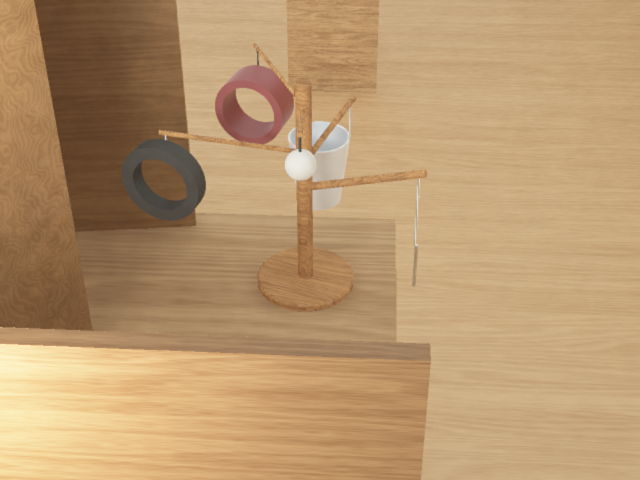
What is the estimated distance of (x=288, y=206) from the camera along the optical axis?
2.95 metres

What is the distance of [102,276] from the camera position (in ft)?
4.85

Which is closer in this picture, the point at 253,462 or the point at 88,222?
the point at 253,462

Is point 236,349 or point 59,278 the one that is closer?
point 236,349

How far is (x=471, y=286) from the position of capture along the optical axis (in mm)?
2642

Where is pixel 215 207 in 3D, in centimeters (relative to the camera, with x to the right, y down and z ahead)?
(-30.8, -9.6, 294.8)

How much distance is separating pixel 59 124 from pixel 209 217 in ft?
0.93

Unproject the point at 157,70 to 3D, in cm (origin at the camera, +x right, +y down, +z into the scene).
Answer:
(-23.0, -24.0, 141.7)

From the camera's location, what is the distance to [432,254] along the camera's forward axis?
2.76 metres

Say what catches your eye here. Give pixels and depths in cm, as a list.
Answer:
- ball [300, 164]: 123.3 cm

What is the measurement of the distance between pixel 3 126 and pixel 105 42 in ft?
1.10

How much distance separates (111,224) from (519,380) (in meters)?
1.18

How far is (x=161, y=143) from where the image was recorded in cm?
126.2

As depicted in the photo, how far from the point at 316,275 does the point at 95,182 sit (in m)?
0.37

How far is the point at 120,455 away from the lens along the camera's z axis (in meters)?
0.86

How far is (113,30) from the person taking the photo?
4.519 feet

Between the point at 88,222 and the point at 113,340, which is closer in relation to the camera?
the point at 113,340

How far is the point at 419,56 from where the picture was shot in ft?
12.38
